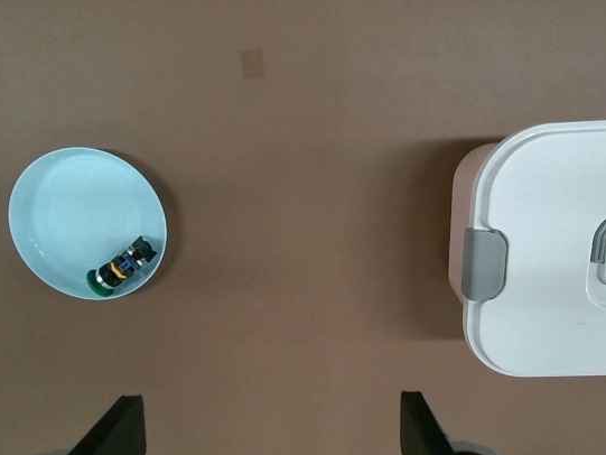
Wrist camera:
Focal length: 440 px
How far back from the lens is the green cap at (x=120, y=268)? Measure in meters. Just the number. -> 0.499
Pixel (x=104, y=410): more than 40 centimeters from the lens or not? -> yes
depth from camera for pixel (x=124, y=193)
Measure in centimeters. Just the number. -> 51.3
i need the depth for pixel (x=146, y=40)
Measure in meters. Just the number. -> 0.479
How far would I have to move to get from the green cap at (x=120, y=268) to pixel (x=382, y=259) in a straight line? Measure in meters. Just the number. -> 0.312
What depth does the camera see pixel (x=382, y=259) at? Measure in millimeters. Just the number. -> 538
